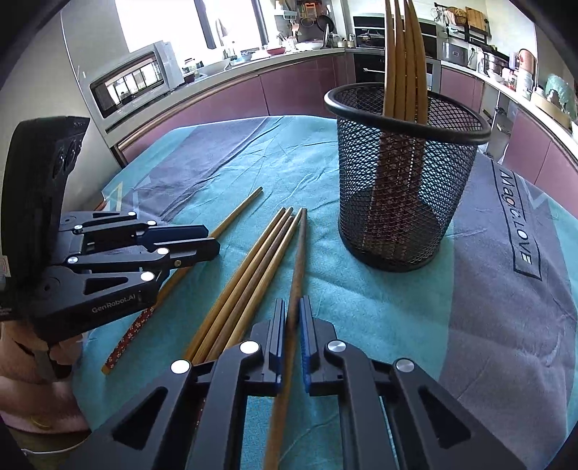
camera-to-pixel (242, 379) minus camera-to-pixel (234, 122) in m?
-0.264 m
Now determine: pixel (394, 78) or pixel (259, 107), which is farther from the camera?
pixel (259, 107)
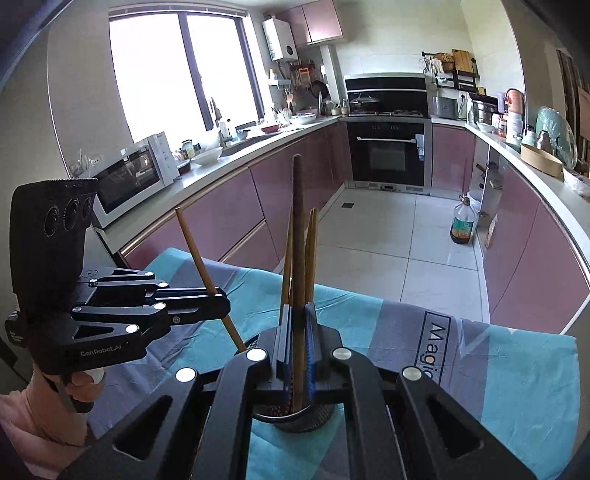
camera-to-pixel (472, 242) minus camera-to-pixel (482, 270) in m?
0.251 m
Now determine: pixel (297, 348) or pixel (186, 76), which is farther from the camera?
pixel (186, 76)
